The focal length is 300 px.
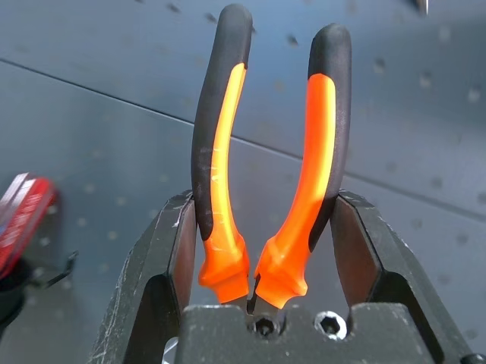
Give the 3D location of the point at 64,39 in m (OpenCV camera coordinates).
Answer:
(-0.119, -0.095, 0.203)

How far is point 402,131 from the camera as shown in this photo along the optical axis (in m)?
0.17

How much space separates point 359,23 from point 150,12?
12.7cm

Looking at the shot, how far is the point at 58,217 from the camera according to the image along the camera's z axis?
21.6cm

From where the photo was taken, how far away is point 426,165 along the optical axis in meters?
0.17

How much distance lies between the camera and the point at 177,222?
0.348 ft

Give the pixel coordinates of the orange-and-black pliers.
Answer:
(315, 166)

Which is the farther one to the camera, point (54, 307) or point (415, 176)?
point (54, 307)

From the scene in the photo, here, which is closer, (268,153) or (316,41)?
(316,41)

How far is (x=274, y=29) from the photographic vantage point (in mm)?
179

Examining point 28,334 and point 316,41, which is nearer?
point 316,41

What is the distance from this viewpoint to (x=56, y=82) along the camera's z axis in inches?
8.14

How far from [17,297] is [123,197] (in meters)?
0.08

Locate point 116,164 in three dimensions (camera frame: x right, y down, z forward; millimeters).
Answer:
(-83, -10, 204)

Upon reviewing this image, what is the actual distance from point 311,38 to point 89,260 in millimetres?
209

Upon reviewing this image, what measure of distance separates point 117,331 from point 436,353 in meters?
0.07

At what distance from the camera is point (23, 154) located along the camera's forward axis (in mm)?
218

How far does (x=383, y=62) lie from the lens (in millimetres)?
171
